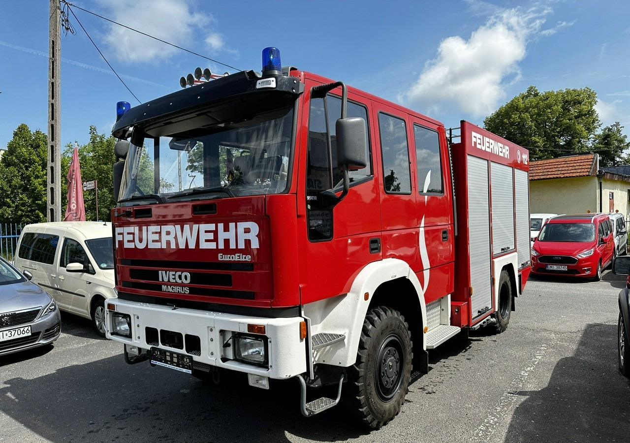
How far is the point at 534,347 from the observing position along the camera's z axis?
586cm

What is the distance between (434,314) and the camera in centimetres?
484

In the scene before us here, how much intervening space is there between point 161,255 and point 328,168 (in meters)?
1.51

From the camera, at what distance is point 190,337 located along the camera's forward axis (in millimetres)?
3230

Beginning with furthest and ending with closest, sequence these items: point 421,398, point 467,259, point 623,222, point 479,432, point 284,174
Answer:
point 623,222, point 467,259, point 421,398, point 479,432, point 284,174

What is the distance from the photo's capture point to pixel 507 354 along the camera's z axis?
5594 mm

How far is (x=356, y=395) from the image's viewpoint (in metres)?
3.32

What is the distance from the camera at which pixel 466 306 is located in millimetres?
5125

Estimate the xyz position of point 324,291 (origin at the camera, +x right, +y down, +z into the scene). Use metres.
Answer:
(0.06, 0.50, 3.14)

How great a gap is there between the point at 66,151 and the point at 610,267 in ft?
101

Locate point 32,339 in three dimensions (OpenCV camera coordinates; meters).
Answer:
(-3.73, 1.56, 5.86)

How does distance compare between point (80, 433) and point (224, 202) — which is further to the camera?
point (80, 433)

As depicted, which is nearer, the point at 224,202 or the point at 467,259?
the point at 224,202

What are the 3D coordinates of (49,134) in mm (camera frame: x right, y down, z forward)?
(-6303, -2078, 10562)

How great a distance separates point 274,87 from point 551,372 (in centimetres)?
433

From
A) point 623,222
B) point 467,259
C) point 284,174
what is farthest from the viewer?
point 623,222

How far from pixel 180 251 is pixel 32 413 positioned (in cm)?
239

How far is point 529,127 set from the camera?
37219mm

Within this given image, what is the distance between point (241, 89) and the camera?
3.05 metres

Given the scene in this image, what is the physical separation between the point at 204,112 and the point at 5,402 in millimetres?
3641

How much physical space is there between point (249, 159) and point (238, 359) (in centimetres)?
138

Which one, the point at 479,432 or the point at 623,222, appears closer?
the point at 479,432

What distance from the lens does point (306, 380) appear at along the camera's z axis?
3049 millimetres
